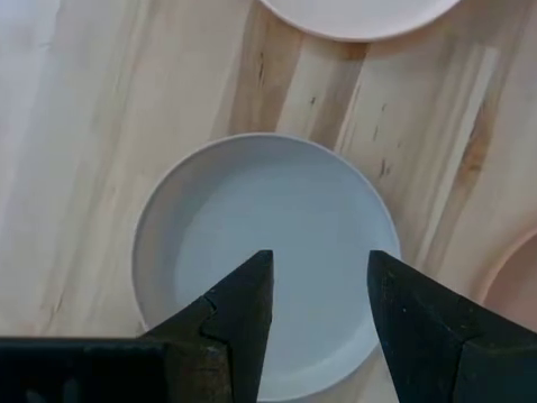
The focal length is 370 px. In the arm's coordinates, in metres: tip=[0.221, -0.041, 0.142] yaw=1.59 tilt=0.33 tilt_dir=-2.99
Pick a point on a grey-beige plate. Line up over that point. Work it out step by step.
Grey-beige plate: at (266, 234)
Spot straight below the gripper: (316, 225)
Error right in the image ≈ -0.036 m
Error up in the image ≈ -0.006 m
Image right, in the arm's axes = (cos(yaw), sin(yaw)) = (cos(1.59), sin(1.59)) = (-0.019, 1.000)
Image up, in the arm's axes = (-sin(yaw), cos(yaw)) = (-1.000, -0.019)
Move = error right * image right + error up * image up = -0.036 * (-0.019, 1.000) + (-0.006) * (-1.000, -0.019) = (0.007, -0.036) m
New position = tip + move = (0.221, -0.041) + (0.007, -0.036) = (0.228, -0.077) m
Distance to move = sqrt(0.007^2 + (-0.036)^2) = 0.037 m
Lined up already (within 0.02 m)? 0.037 >= 0.02, so no
